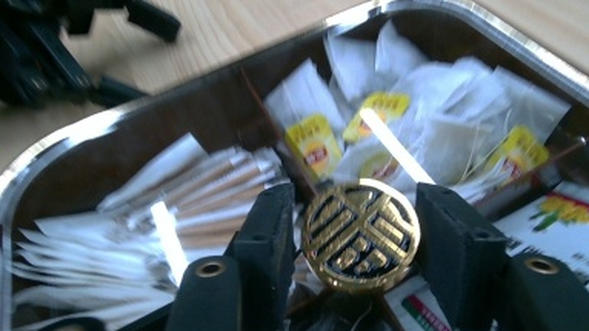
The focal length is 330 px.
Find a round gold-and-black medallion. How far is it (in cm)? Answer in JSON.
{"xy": [362, 234], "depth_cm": 8.9}
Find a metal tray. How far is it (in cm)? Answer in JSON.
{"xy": [68, 147], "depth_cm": 16.0}
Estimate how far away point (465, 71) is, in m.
0.163
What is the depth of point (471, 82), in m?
0.160
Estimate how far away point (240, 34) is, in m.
0.292
